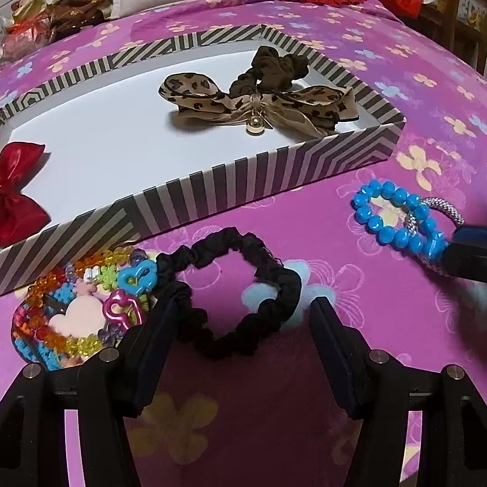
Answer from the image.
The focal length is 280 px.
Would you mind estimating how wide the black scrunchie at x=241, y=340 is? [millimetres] 61 mm
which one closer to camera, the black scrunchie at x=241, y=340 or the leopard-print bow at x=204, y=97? The black scrunchie, I think.
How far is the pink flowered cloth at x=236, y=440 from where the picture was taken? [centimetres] Looks like 9.6 cm.
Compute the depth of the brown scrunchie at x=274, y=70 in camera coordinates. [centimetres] 18.2 cm or so.
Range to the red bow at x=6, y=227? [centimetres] I'd estimate 13.8 cm.
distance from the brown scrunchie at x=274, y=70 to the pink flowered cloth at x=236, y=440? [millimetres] roughly 231 mm
